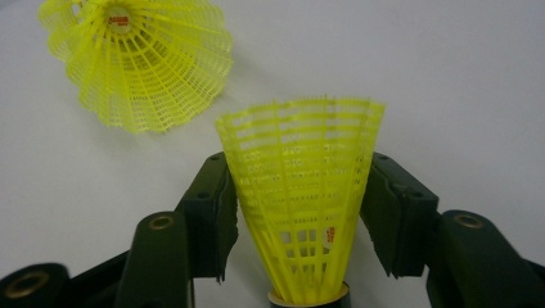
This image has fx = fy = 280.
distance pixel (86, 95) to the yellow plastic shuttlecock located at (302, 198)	9.1 centimetres
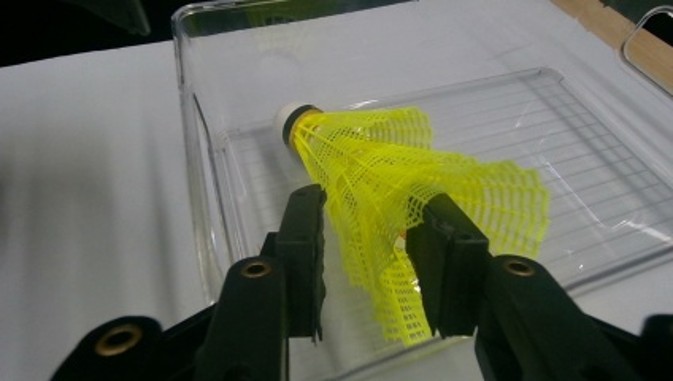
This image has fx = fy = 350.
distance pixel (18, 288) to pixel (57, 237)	2.6 centimetres
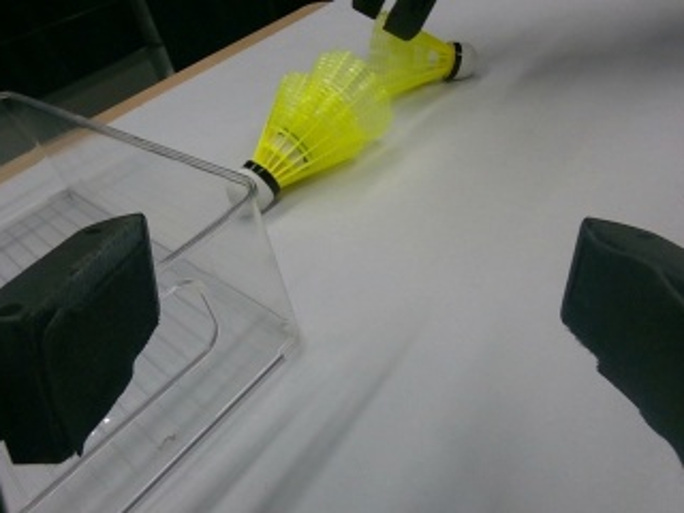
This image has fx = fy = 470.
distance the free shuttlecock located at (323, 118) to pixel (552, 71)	20.6 centimetres
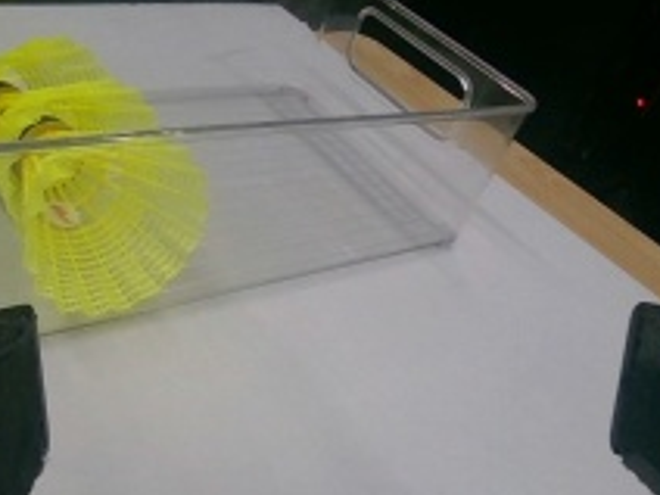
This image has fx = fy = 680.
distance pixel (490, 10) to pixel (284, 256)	129.1 centimetres
